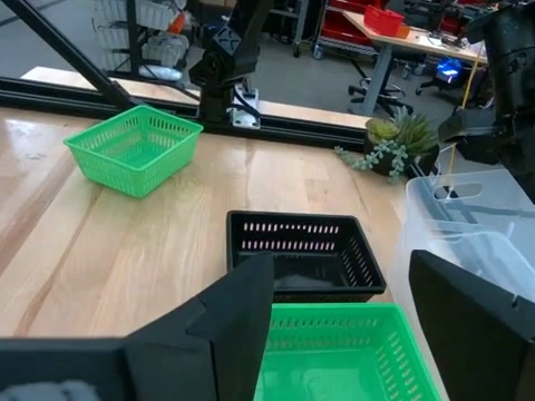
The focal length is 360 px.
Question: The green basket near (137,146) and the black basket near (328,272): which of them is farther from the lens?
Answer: The green basket.

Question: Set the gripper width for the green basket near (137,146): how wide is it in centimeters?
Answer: Roughly 16.4 centimeters.

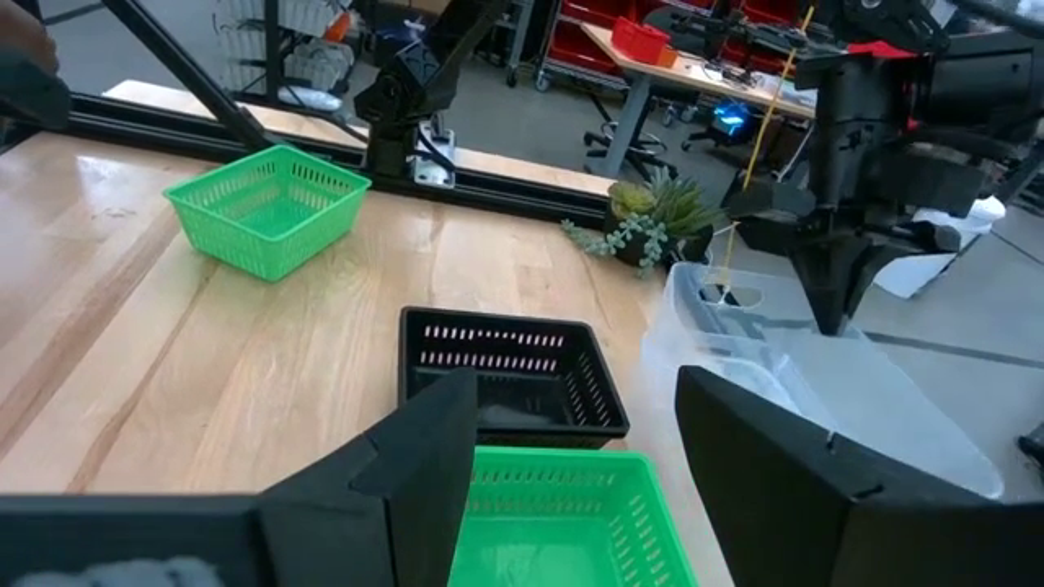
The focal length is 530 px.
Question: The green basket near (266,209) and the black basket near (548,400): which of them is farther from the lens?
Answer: The green basket.

